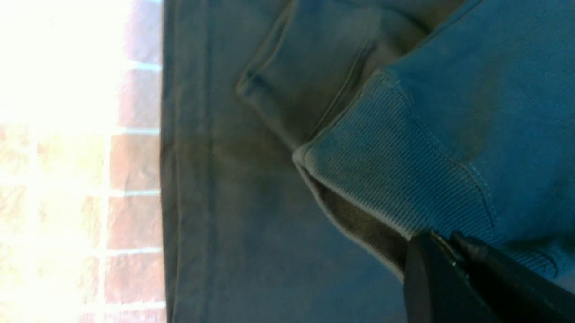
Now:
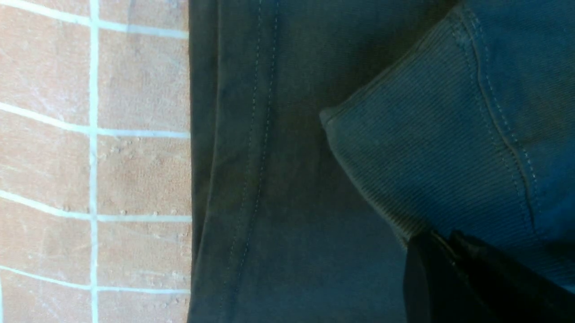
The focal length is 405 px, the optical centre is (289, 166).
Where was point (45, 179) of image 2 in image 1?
[69, 289]
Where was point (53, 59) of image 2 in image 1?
[79, 214]
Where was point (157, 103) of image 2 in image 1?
[141, 233]
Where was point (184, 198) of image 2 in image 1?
[160, 292]
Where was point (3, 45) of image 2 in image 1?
[49, 209]
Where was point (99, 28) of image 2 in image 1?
[108, 195]
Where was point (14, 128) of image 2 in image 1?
[51, 258]
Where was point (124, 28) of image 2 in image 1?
[122, 193]
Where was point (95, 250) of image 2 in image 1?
out of view
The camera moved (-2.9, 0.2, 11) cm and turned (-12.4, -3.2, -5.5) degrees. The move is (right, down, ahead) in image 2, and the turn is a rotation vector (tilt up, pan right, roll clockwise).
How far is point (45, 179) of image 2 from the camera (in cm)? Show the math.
Same point in image 1: (69, 289)
Lens distortion: small
With the camera's turn undone = (69, 289) rotated by (12.4, 3.2, 5.5) degrees = (98, 177)
Disparity in x = 98 - 45 = 53 px
Pixels from centre = 98 - 289 = -191 px
Depth = (focal length · move right - pixels from centre · move ahead) / disparity = (405 · (-2.9) - (-191) · 11) / 53 = (-1174.5 - (-2101)) / 53 = 926.5 / 53 = 17.5 cm
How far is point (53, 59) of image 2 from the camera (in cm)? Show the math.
Same point in image 1: (79, 214)
Lens distortion: small
With the camera's turn undone = (79, 214) rotated by (12.4, 3.2, 5.5) degrees = (107, 107)
Disparity in x = 107 - 53 = 54 px
Pixels from centre = 107 - 289 = -182 px
Depth = (focal length · move right - pixels from centre · move ahead) / disparity = (405 · (-2.9) - (-182) · 11) / 54 = (-1174.5 - (-2002)) / 54 = 827.5 / 54 = 15.3 cm
